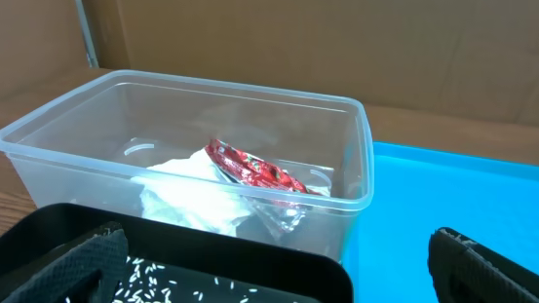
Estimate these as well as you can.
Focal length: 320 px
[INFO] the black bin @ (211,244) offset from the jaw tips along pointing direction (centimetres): 11.5
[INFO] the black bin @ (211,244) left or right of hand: left
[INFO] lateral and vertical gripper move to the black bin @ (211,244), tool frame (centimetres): left 5.5 / down 12.2
